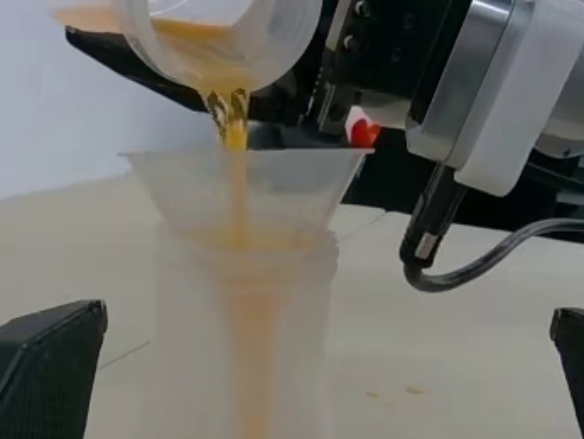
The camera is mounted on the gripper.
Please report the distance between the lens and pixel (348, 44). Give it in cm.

Estimated at 18.9cm.

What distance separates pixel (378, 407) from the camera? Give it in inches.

I'd say 13.3in.

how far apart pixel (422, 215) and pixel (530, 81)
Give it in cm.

About 5.3cm apart.

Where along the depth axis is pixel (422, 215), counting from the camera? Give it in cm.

It's 21.2cm away.

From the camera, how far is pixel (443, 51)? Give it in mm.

185mm, roughly.

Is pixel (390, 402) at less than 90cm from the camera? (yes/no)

Yes

